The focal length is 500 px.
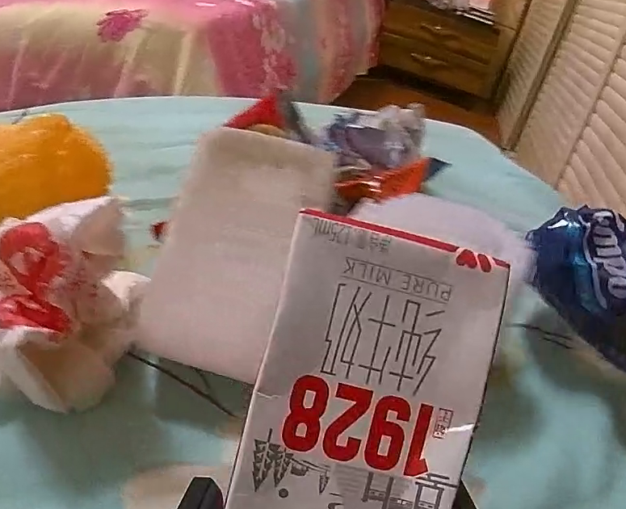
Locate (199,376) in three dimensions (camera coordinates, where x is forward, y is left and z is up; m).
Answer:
(0.169, 0.040, -0.041)

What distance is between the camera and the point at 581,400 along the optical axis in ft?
0.65

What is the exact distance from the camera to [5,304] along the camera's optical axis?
129mm

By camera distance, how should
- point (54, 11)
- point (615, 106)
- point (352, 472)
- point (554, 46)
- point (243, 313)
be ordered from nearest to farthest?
point (352, 472) → point (243, 313) → point (54, 11) → point (615, 106) → point (554, 46)

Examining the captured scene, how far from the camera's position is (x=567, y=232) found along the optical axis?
19.2 cm

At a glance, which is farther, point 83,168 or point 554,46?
point 554,46

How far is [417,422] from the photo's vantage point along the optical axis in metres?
0.09

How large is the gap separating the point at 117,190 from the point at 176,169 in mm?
41

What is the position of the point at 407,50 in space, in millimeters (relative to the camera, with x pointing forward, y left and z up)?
(2115, -409, 937)

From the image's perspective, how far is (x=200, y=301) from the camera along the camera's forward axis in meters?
0.15

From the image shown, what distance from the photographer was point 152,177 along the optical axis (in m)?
0.28

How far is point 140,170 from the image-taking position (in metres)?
0.28

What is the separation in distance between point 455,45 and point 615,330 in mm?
2189

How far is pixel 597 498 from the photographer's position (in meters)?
0.15

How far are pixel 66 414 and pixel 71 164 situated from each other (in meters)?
0.10

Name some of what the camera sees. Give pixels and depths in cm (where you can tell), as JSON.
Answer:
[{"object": "white box", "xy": [237, 243], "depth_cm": 15.5}, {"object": "white milk carton", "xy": [367, 405], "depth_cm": 9.0}, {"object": "yellow foam net", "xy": [23, 170]}]

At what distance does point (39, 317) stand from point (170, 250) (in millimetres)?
47

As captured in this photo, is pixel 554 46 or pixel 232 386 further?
pixel 554 46
